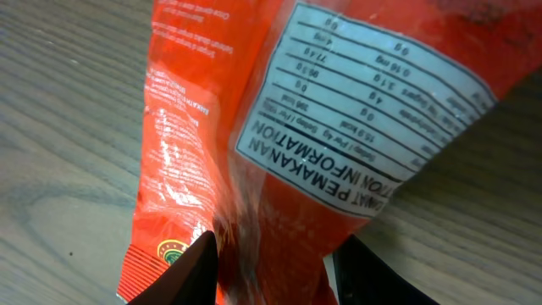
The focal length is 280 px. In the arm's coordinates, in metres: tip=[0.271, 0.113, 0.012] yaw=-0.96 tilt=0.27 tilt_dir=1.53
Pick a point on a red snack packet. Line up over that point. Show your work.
Red snack packet: pixel (311, 94)
Spot straight below the gripper: (267, 252)
Error right in the picture ≈ 0.013 m
Error up in the picture ≈ 0.055 m
Picture right, in the arm's axes = (cos(yaw), sin(yaw)) = (cos(-0.96), sin(-0.96)) = (0.574, -0.819)
Picture up, in the arm's axes = (-sin(yaw), cos(yaw)) = (0.819, 0.574)
Move = error right · picture right + error up · picture up = 0.013 · (0.574, -0.819) + 0.055 · (0.819, 0.574) = (0.053, 0.021) m
Goal = tip + move = (0.271, 0.113) + (0.053, 0.021) = (0.324, 0.134) m
Length of the move = √(0.053² + 0.021²) = 0.057 m
Already lined up (within 0.02 m)? 0.057 ≥ 0.02, so no
